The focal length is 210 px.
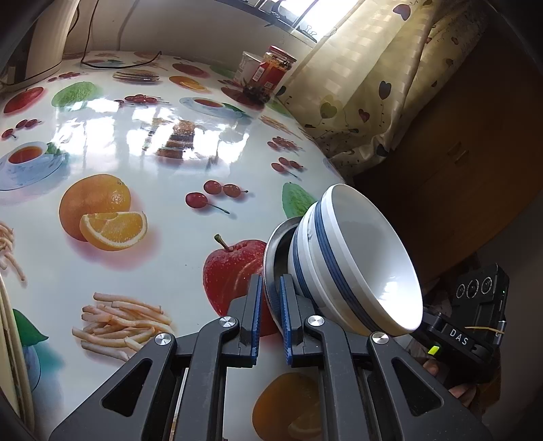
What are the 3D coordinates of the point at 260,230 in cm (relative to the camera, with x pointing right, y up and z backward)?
(-0.9, -0.3, -19.7)

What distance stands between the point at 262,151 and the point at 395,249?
215 millimetres

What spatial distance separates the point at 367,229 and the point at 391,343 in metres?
0.117

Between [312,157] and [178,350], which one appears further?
[312,157]

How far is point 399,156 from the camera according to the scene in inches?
32.78

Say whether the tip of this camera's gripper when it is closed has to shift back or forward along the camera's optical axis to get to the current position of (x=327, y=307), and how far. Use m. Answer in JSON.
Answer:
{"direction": "back", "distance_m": 0.039}

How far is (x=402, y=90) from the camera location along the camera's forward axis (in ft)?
1.306

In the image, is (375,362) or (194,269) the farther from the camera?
(194,269)

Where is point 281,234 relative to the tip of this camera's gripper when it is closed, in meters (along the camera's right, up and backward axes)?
(0.008, 0.030, -0.009)

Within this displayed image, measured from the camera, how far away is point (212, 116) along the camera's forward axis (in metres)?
0.272

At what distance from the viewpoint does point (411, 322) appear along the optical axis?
10.3 centimetres

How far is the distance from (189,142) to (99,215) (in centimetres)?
13.6

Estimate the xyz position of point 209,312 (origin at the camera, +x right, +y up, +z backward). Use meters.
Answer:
(-0.041, -0.058, -0.130)

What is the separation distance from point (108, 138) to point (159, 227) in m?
0.123

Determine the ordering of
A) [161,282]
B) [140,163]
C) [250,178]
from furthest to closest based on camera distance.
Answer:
[250,178]
[140,163]
[161,282]

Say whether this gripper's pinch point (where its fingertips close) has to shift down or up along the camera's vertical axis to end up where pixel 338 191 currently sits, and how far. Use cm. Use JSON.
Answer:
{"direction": "up", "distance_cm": 6.0}

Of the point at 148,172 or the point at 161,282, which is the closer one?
the point at 161,282

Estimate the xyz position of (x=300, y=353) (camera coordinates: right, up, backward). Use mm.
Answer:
(11, -45, -64)

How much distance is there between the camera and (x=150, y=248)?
13.1 cm

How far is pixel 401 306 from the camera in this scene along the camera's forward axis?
126 mm

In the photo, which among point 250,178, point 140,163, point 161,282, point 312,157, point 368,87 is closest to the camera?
point 161,282

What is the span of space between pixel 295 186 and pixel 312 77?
0.450 m

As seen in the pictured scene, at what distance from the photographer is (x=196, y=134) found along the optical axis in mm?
229

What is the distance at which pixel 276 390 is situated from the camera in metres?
0.117

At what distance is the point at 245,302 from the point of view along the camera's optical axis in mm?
93

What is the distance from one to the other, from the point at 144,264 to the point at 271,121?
355 millimetres

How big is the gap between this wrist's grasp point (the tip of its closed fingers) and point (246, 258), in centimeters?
4.6
